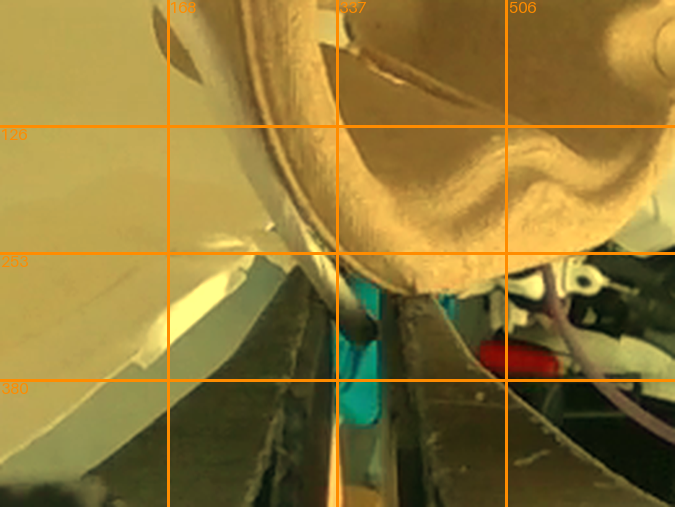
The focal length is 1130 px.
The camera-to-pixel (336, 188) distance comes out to 122 mm.
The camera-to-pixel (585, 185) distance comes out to 170 mm.
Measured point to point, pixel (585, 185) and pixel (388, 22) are 48 mm apart.
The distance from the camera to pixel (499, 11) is 190 mm.
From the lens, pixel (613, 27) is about 181 mm away.
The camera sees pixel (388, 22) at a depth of 194 mm.
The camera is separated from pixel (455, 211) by 143 mm.
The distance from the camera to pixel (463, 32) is 193 mm.
